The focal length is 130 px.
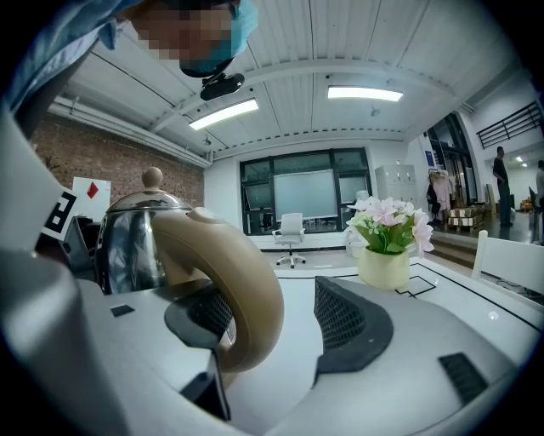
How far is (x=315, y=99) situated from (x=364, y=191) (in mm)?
2019

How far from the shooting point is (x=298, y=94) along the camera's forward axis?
164.8 cm

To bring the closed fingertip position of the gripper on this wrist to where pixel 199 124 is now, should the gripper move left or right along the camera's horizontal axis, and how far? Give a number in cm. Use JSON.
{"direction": "left", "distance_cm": 121.6}

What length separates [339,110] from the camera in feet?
6.364

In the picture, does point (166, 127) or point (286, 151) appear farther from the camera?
point (286, 151)

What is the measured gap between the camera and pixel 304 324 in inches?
6.17

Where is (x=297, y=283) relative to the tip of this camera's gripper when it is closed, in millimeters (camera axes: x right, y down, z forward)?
(62, 116, 180)

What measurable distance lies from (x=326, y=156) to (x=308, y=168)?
59.7 cm

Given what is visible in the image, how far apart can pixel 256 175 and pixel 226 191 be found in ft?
3.085

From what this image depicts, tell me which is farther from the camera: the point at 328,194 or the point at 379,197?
the point at 328,194

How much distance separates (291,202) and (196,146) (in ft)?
9.683

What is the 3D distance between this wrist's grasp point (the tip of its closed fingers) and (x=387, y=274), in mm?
267

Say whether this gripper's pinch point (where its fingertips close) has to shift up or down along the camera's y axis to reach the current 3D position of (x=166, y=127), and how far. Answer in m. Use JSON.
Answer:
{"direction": "up", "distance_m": 1.802}

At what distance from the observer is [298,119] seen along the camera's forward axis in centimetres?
230.0

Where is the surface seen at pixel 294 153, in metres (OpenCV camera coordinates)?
(0.554, -1.630, 3.293)

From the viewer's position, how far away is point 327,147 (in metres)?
3.014

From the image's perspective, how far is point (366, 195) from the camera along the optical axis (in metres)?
2.341

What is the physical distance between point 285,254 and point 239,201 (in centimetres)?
183.0

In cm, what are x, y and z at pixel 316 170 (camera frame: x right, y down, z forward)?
(111.3, -112.3, 318.7)

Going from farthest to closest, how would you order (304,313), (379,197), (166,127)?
(379,197), (166,127), (304,313)

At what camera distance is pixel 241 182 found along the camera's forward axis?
356.7 cm

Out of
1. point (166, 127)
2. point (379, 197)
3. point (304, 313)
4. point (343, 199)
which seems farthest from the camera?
point (343, 199)

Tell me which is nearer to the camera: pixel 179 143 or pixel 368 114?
pixel 368 114

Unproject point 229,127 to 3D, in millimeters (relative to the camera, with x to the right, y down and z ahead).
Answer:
(-965, -1842, 2364)

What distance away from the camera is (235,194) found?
10.957 feet

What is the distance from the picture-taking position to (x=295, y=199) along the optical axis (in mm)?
3287

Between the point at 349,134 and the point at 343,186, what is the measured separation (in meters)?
1.320
